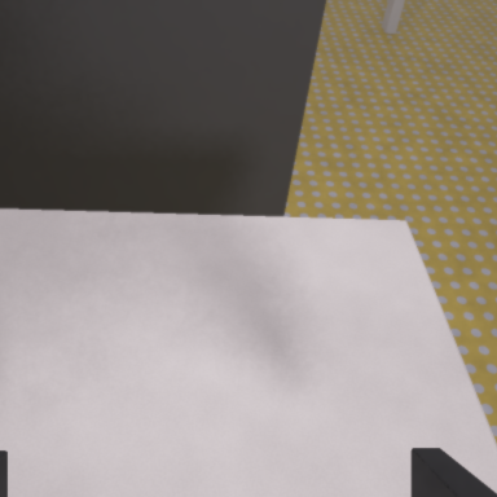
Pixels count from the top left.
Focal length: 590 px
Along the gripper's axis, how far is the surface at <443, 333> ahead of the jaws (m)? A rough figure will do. 0.10 m.
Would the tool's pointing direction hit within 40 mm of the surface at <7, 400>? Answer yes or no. no
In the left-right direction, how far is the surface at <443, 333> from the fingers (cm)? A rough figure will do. I'd say 9 cm to the right.
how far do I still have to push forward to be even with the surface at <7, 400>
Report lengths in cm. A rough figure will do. 6 cm from the fingertips.
